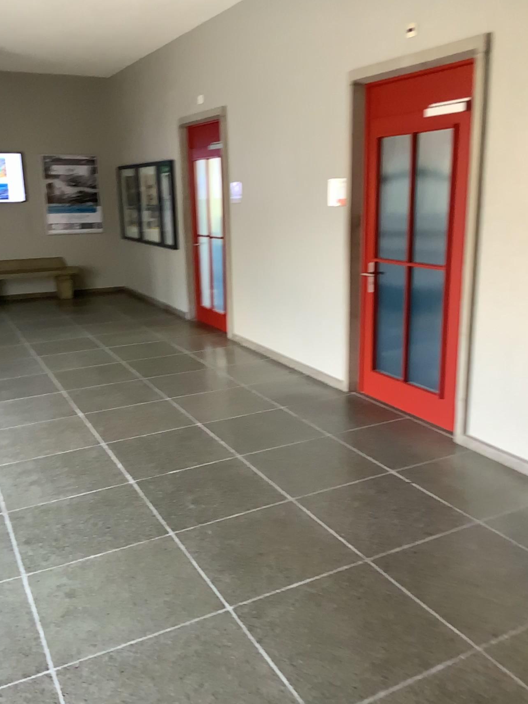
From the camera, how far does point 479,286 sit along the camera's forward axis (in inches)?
156

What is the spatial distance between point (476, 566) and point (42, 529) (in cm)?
207

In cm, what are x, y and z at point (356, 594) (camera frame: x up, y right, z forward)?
(-100, 38, 270)

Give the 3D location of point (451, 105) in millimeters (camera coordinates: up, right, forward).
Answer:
(1563, 1189, 4087)

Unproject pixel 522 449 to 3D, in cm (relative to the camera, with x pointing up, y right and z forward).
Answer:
(-57, 151, 379)

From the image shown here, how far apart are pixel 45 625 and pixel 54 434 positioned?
2.12m

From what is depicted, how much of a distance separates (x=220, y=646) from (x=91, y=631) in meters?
0.51

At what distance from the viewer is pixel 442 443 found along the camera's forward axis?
13.8 ft

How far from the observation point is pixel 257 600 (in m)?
2.68

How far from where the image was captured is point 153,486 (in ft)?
12.2

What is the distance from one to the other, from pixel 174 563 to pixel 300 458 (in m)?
1.31

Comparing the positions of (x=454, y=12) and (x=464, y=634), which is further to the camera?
(x=454, y=12)

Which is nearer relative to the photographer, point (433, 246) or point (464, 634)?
point (464, 634)

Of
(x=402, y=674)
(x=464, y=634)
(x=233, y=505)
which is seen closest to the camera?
(x=402, y=674)

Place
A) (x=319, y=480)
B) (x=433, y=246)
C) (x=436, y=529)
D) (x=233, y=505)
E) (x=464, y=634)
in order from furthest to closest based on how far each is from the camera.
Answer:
(x=433, y=246)
(x=319, y=480)
(x=233, y=505)
(x=436, y=529)
(x=464, y=634)

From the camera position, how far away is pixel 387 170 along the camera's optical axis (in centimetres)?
466

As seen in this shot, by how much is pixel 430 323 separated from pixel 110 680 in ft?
10.3

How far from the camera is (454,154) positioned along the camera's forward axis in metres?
4.07

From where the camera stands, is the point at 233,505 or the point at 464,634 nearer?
the point at 464,634

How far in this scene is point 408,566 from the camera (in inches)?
113

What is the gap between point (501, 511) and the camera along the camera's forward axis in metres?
3.32

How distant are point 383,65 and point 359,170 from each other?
0.72m

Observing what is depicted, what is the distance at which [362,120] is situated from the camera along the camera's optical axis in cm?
465
